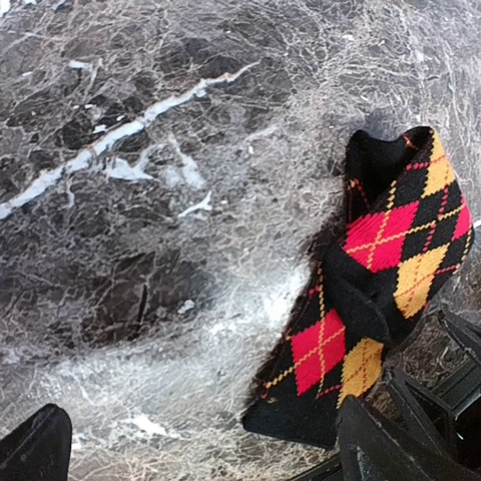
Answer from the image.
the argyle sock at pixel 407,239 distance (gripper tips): 0.137 m
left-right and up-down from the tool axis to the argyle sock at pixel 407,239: right: 0.107 m, then up: 0.021 m
